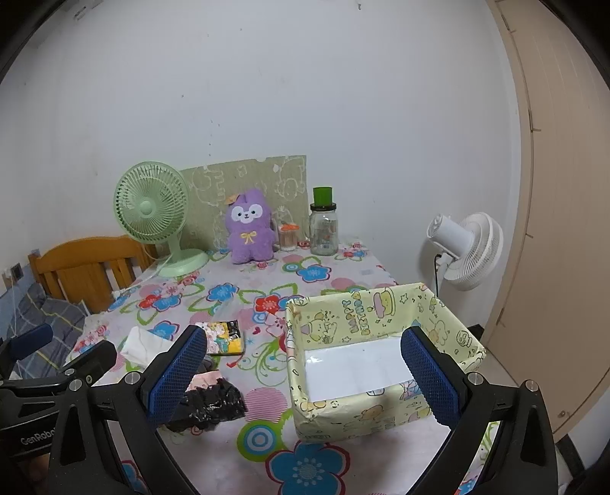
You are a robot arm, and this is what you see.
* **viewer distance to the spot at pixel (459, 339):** 209 mm
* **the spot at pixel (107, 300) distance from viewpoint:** 756 mm
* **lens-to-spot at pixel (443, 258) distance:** 697 mm
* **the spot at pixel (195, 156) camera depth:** 639 mm
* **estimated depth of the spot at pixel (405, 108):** 629 mm
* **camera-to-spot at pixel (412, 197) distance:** 764 mm
